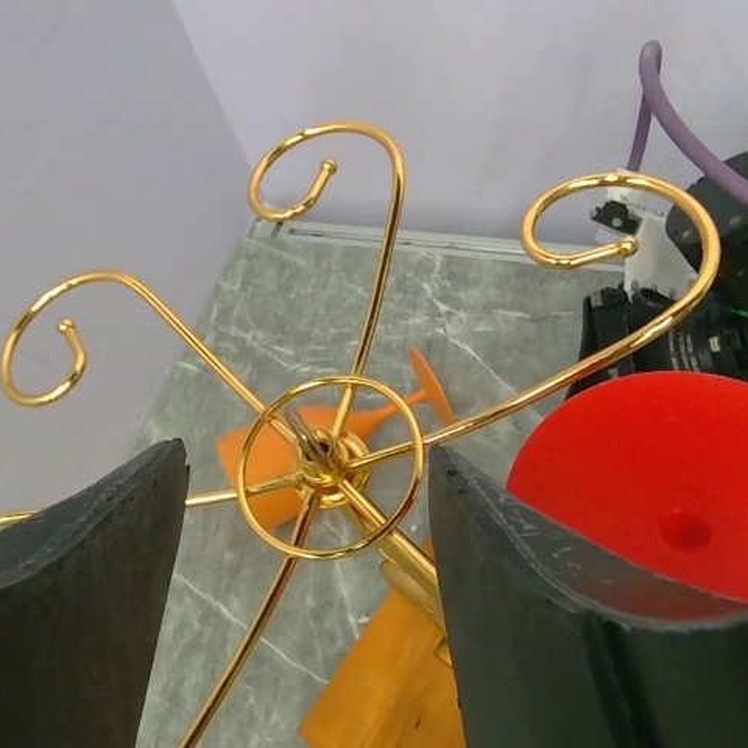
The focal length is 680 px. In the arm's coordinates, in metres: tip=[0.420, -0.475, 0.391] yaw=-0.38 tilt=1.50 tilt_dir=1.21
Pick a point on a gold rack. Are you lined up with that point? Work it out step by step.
Gold rack: pixel (324, 452)
Where the gripper would land if it went straight down: (473, 716)
Error right in the picture ~ -0.007 m
Error up in the picture ~ 0.022 m
Picture right, in the arm's axes = (cos(yaw), sin(yaw)) = (cos(-0.38), sin(-0.38)) = (0.929, -0.371)
Picture up, in the arm's axes = (-sin(yaw), cos(yaw)) = (0.371, 0.929)
Move = error right * picture right + error up * picture up = -0.007 * (0.929, -0.371) + 0.022 * (0.371, 0.929) = (0.002, 0.023) m
New position = tip + move = (0.420, -0.475) + (0.002, 0.023) = (0.422, -0.452) m
Distance to move = sqrt(0.002**2 + 0.023**2) = 0.023 m
Lined up (within 0.02 m)? 0.023 >= 0.02, so no
